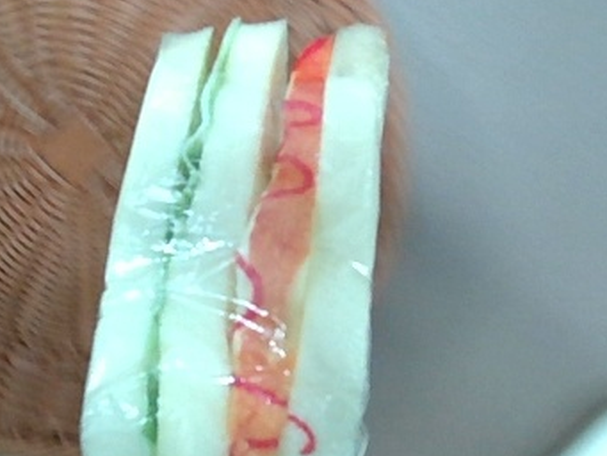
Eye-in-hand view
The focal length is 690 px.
<question>Give an estimate of the distance between the sandwich seen at 235,360 and point 522,287.</question>
<answer>26.9 centimetres</answer>
<question>If I'm looking through this camera, how far away is the sandwich seen at 235,360?</question>
<answer>10.9 centimetres</answer>
<question>I need the actual distance from point 305,22 to point 187,285, not the on-screen one.</question>
<answer>19.8 centimetres</answer>
<question>the depth at point 522,287?</question>
<answer>34.9 centimetres</answer>
